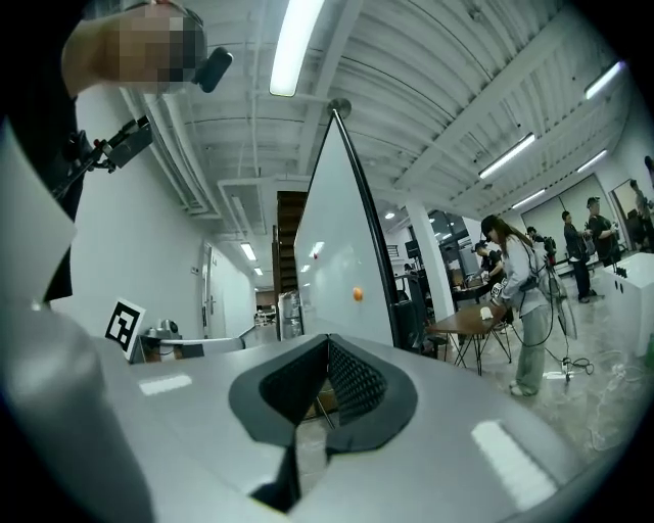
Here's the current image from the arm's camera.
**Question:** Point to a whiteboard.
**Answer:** (342, 255)

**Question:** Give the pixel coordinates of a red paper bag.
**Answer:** No red paper bag in this image

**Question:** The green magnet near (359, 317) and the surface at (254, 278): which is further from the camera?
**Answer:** No green magnet visible

